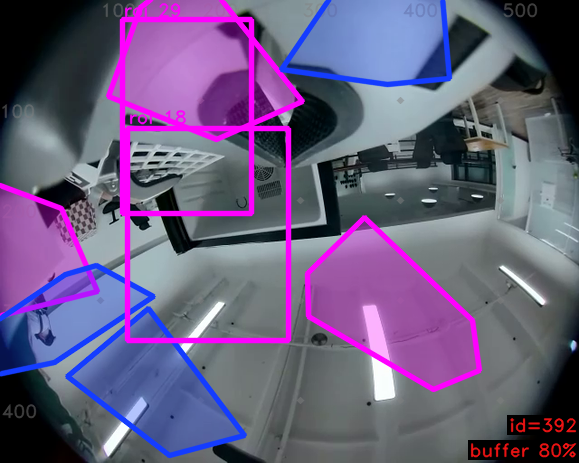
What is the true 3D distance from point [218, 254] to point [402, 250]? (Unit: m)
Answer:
I'd say 4.42 m.
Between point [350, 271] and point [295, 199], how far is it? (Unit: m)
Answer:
That's roughly 2.78 m.
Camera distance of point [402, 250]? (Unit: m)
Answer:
Estimated at 2.28 m.
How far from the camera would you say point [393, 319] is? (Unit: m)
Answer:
1.82 m, roughly.
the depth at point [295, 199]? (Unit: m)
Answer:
Roughly 0.42 m from the viewpoint.
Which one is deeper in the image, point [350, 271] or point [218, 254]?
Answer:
Point [218, 254] is further.
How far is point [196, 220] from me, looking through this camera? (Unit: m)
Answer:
About 0.36 m.
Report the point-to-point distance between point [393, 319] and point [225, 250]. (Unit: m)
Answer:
My estimate is 4.03 m.
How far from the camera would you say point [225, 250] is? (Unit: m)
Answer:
Maybe 3.42 m.
